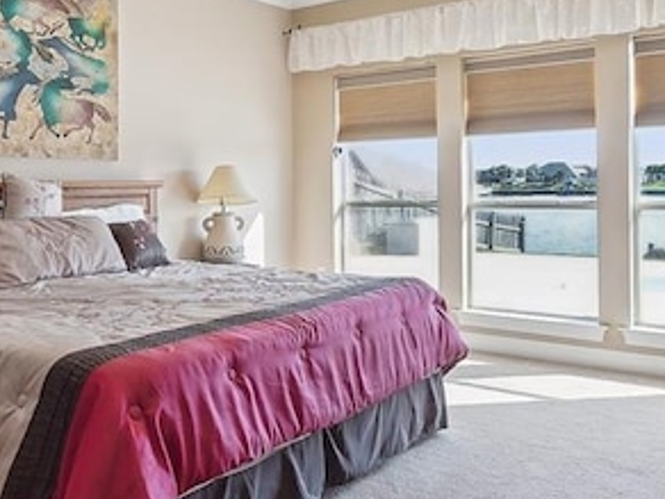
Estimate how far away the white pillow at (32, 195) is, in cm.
388.7
